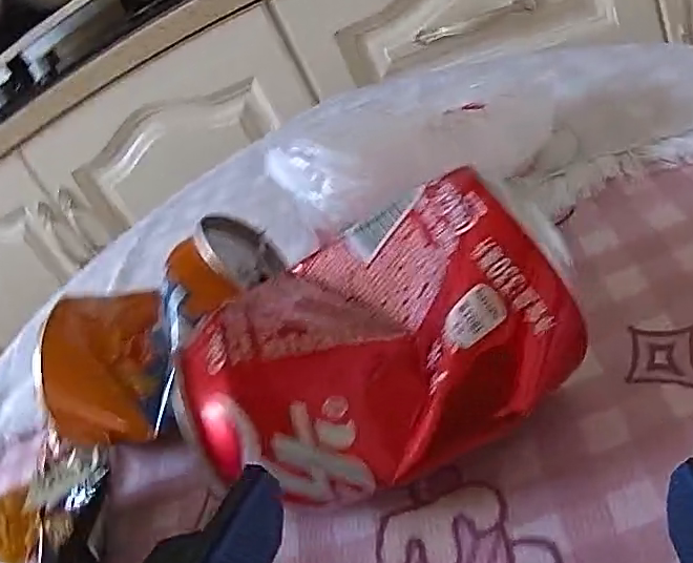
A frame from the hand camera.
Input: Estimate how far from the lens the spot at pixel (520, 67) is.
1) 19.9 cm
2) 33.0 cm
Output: 2
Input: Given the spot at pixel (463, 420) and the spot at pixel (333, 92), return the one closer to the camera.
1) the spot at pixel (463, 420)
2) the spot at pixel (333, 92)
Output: 1
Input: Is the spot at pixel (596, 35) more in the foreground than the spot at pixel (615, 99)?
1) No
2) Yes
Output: 1
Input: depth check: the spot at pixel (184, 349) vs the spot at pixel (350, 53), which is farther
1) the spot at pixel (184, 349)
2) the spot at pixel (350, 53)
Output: 2
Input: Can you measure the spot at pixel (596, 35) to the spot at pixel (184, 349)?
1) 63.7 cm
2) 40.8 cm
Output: 1
